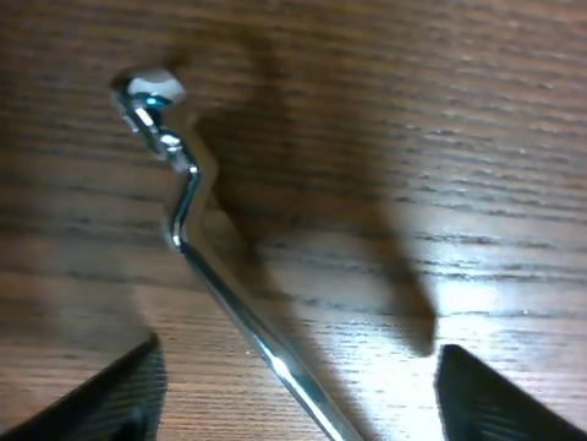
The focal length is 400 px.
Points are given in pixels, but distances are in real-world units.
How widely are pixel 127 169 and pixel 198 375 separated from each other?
55mm

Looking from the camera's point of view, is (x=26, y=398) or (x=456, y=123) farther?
(x=26, y=398)

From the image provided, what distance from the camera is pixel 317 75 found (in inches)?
3.02

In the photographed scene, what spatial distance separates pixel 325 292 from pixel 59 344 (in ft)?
0.216

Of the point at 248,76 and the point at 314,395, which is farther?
the point at 314,395

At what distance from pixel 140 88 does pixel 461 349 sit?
0.085 m

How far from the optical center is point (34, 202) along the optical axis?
0.083 meters

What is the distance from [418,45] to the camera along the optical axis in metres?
0.076

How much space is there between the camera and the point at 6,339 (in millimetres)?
95

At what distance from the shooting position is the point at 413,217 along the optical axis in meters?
0.089

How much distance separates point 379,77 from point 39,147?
0.069 metres

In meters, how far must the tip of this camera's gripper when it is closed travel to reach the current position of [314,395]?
0.015

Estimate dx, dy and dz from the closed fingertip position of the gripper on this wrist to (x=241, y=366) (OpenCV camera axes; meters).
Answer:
(-0.015, 0.003, 0.007)

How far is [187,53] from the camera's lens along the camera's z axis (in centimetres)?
7.4

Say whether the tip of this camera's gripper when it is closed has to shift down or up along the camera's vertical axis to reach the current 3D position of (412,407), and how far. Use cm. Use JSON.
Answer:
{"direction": "down", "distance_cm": 1.8}

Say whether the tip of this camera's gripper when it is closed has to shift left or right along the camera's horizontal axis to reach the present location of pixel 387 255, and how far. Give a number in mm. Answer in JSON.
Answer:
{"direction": "right", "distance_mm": 20}

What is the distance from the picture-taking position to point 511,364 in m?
0.106

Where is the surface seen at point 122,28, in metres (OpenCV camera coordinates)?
(-0.031, -0.035, 0.072)

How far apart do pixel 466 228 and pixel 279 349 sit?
53 mm

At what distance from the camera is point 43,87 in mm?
75

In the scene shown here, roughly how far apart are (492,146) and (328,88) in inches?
1.49

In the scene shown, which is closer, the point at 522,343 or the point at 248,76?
the point at 248,76

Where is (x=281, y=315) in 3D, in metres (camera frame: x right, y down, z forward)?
(-0.003, 0.023, 0.096)

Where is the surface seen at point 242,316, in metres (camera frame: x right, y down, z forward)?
(-0.012, 0.023, 0.094)

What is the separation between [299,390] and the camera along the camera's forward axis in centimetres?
10.2
